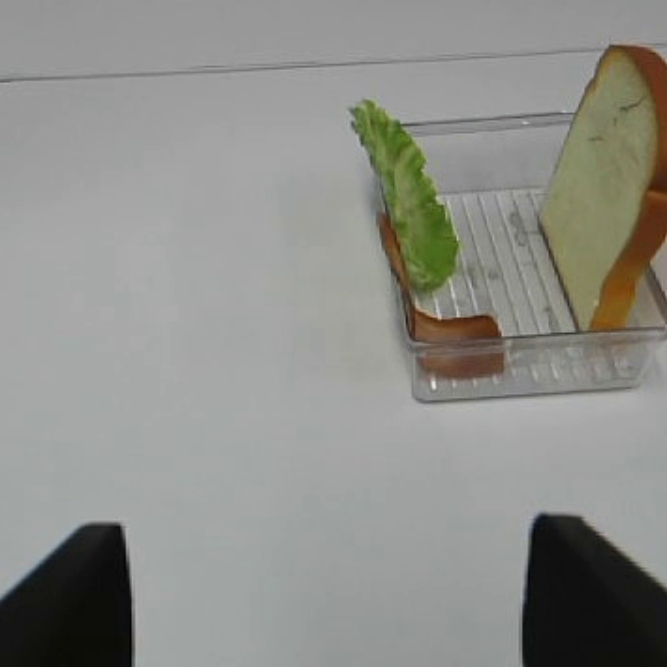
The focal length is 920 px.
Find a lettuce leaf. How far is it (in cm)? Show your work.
Pixel: (427, 239)
Endpoints: (375, 104), (442, 283)
Span in pixels = sqrt((442 - 375)**2 + (283 - 104)**2) = 191 px
Real span ~ 11.4 cm
Distance = focal length * real span / span in pixels = 920 * 11.4 / 191 = 54.9 cm
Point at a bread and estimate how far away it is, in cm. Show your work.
Pixel: (628, 147)
Endpoints: (572, 307), (663, 60)
Span in pixels = sqrt((663 - 572)**2 + (307 - 60)**2) = 263 px
Real span ~ 13.8 cm
Distance = focal length * real span / span in pixels = 920 * 13.8 / 263 = 48.3 cm
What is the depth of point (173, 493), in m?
0.451
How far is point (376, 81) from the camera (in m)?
0.702
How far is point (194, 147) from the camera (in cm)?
64.8
